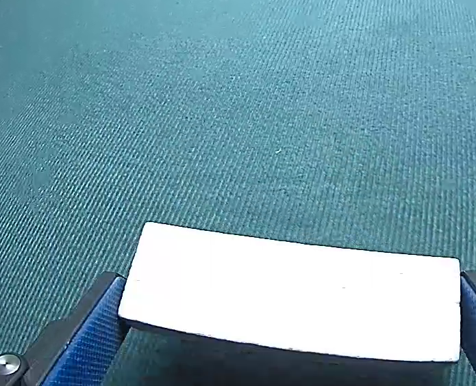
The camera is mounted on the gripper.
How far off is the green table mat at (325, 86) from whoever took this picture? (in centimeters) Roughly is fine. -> About 19 centimeters
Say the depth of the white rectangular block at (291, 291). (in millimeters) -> About 104 millimeters
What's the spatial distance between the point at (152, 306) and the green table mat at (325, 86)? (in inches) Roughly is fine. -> About 5 inches
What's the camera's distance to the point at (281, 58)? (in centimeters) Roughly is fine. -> About 21 centimeters
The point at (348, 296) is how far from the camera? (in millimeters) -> About 101 millimeters
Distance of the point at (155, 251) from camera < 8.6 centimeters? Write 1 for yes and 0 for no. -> 0
